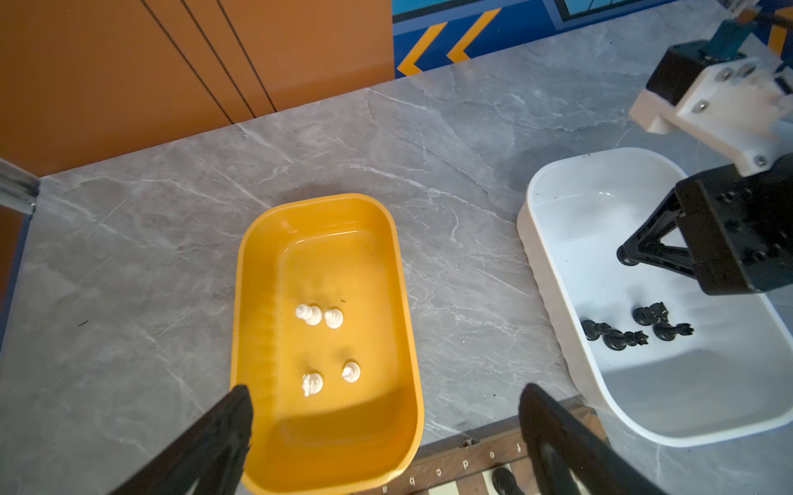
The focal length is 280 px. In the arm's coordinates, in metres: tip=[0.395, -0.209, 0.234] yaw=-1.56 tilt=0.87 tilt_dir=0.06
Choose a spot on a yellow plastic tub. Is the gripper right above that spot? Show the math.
Yellow plastic tub: pixel (334, 442)
Going straight down, the gripper lands at: (395, 381)
Offset right in the image ≈ -0.062 m
Offset up in the image ≈ -0.051 m
Image right, in the arm's axes = (cos(yaw), sin(yaw)) = (cos(-1.56), sin(-1.56)) = (0.011, -1.000)
Image up, in the arm's axes = (-sin(yaw), cos(yaw)) = (1.000, 0.011)
Move = offset right × image right + offset up × image up = -0.062 × (0.011, -1.000) + (-0.051) × (1.000, 0.011) = (-0.052, 0.061) m
New position = tip + move = (0.395, -0.209) + (-0.052, 0.061) = (0.343, -0.148) m
Length of the move = √((-0.052)² + 0.061²) = 0.080 m
Lined up (within 0.02 m)? 0.080 ≥ 0.02, so no
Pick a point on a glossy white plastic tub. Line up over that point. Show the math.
Glossy white plastic tub: pixel (700, 389)
Going straight down, the gripper lands at: (395, 381)
Offset right in the image ≈ 0.300 m
Offset up in the image ≈ -0.009 m
Image right, in the arm's axes = (cos(yaw), sin(yaw)) = (cos(-1.56), sin(-1.56)) = (0.011, -1.000)
Image up, in the arm's axes = (-sin(yaw), cos(yaw)) = (1.000, 0.011)
Move = offset right × image right + offset up × image up = 0.300 × (0.011, -1.000) + (-0.009) × (1.000, 0.011) = (-0.006, -0.300) m
New position = tip + move = (0.395, -0.209) + (-0.006, -0.300) = (0.389, -0.509) m
Length of the move = √((-0.006)² + (-0.300)²) = 0.300 m
Lined up to begin with (within 0.02 m)? 0.300 ≥ 0.02, so no
